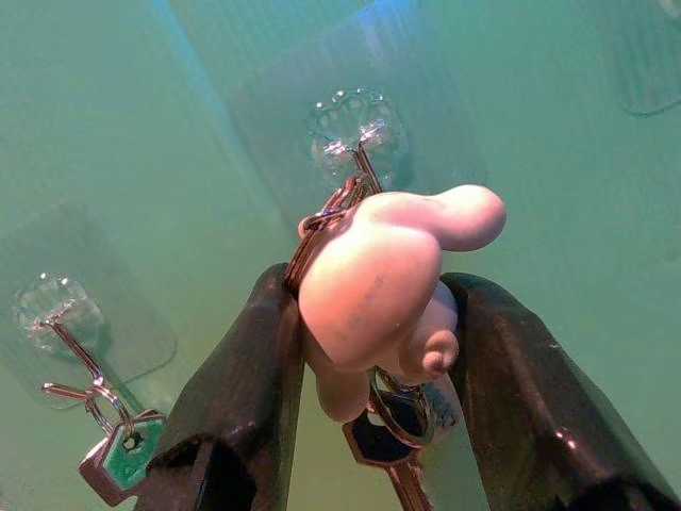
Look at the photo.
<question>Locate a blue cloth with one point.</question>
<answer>There isn't a blue cloth in this view.</answer>
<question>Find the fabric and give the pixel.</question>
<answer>No fabric in view, so I can't say.</answer>
